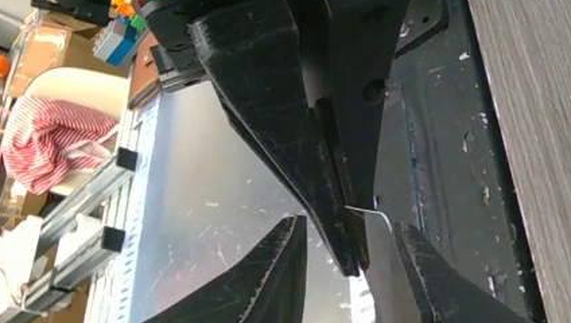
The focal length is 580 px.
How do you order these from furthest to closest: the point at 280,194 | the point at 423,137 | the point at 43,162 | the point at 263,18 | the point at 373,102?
the point at 43,162 > the point at 280,194 > the point at 423,137 > the point at 373,102 > the point at 263,18

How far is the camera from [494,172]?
0.338 metres

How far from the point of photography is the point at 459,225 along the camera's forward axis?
345mm

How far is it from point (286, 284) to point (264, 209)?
0.419 meters

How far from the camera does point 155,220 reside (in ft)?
2.296

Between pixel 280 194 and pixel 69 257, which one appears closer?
pixel 280 194

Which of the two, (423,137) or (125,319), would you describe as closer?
(423,137)

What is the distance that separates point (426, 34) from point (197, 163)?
0.329 m

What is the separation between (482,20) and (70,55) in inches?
102.69

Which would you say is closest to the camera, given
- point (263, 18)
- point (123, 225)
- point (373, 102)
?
point (263, 18)

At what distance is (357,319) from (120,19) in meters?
0.749

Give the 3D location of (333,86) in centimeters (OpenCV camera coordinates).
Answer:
(1.3, -2.0, 15.5)

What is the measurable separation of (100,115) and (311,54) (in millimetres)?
1707

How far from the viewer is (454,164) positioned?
36.4cm

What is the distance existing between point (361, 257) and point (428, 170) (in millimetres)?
191

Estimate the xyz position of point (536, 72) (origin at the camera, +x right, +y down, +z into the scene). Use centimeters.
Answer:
(15.2, -5.4, 33.8)

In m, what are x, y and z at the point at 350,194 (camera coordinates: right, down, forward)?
(0.021, 0.011, 0.185)

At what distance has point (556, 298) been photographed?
28.1 centimetres

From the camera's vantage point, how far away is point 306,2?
14.2 centimetres

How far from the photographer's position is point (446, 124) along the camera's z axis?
1.251 feet

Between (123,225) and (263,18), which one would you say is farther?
(123,225)

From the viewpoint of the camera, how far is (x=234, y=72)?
0.135m

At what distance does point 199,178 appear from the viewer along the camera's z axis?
2.114 feet
